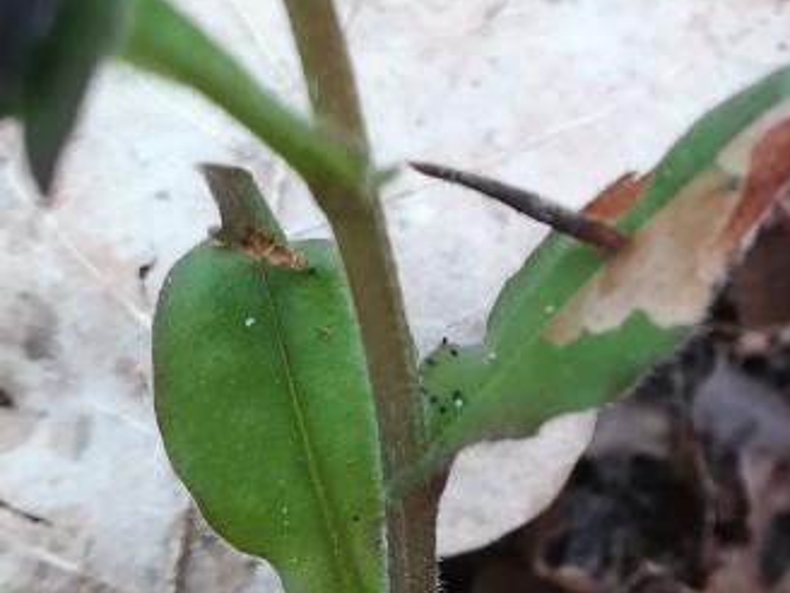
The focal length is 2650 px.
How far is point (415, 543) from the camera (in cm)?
24.4
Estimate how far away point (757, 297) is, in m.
0.357
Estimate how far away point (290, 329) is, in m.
0.253
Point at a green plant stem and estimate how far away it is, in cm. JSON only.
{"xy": [357, 256], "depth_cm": 22.4}
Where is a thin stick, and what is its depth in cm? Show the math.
Location: (533, 206)
Endpoints: (410, 162), (625, 242)
Span in pixels = sqrt((625 - 410)^2 + (242 - 162)^2) = 229 px
Real span: about 2.0 cm
Distance from the camera = focal length * real span / span in pixels = 2650 * 2.0 / 229 = 23.1 cm
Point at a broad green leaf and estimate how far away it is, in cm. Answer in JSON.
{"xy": [285, 444], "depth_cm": 25.5}
